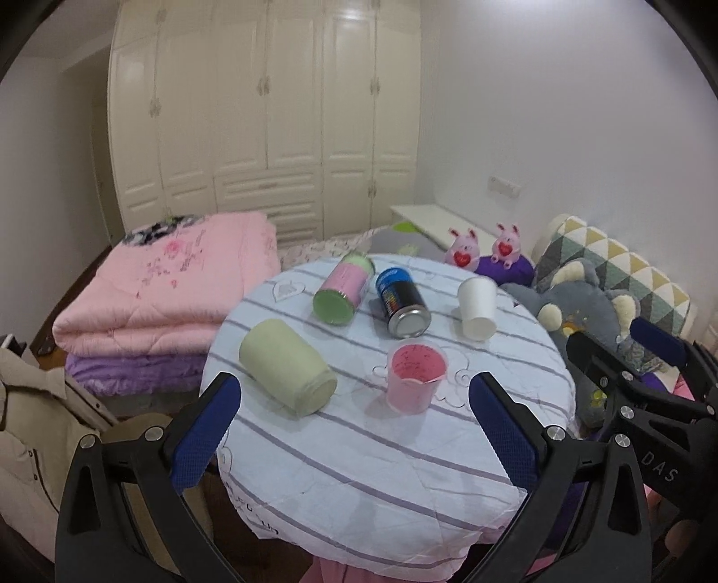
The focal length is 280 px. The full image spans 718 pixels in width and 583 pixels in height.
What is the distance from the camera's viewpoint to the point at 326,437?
0.267 meters

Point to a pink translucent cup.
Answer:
[414, 379]

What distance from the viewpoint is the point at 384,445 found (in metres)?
0.259

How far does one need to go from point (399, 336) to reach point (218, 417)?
332 millimetres

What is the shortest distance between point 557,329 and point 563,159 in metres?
0.806

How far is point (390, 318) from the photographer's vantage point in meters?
0.385

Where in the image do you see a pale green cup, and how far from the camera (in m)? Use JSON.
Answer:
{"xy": [287, 372], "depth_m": 0.276}

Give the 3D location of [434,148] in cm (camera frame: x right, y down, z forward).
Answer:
(60.6, -110.2, 179.7)

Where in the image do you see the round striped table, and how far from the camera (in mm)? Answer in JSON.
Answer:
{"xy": [359, 462], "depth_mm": 243}

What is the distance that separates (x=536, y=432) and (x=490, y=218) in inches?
65.52

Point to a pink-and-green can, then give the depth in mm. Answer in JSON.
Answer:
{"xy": [343, 289], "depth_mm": 405}

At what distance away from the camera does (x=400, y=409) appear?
295mm

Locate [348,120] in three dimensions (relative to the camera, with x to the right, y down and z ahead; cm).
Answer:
(-3.7, -127.3, 172.3)

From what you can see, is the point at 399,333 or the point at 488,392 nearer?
the point at 488,392

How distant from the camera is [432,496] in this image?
20.7cm

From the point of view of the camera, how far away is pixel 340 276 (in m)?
0.430

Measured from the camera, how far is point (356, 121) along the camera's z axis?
5.729ft

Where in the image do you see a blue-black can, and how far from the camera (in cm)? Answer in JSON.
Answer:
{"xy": [401, 305], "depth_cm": 38.3}

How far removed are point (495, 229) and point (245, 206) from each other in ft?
5.518

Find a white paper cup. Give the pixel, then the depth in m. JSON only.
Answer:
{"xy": [478, 307], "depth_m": 0.384}

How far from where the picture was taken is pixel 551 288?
2.585ft

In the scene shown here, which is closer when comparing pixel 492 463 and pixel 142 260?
pixel 492 463

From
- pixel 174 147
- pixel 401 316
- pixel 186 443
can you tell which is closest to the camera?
pixel 186 443
